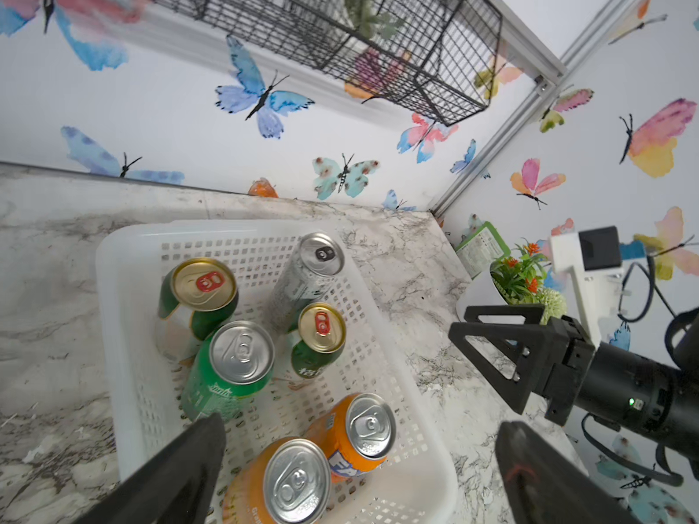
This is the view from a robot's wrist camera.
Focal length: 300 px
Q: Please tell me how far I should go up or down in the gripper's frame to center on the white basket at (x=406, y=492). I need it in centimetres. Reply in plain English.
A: You'd move 26.2 centimeters down.
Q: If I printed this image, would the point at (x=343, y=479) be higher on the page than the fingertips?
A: No.
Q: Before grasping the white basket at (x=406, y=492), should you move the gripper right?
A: Yes
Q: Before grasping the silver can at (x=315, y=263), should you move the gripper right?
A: No
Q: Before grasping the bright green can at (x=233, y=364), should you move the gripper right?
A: No
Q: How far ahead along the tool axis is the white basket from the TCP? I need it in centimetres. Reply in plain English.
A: 12.0 centimeters or so.
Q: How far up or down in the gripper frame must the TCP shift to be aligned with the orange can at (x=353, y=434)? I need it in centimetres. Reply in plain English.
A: Target offset 15.6 centimeters down.
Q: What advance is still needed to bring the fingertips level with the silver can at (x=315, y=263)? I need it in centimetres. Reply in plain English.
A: About 21.6 centimeters along the axis.
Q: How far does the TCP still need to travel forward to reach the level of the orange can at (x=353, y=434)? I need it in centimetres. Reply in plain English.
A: About 11.0 centimeters along the axis.
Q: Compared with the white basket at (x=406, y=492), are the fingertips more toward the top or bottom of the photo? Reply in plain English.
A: The fingertips are closer to the top edge than the white basket at (x=406, y=492).
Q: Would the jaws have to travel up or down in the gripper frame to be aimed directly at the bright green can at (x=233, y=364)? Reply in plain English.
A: It's down in the gripper's frame.
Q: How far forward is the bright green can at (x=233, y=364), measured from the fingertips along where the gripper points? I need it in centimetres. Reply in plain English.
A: 12.3 centimeters or so.
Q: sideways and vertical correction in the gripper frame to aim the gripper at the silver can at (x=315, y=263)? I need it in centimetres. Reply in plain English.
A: Go 4.5 centimeters left and 5.0 centimeters down.
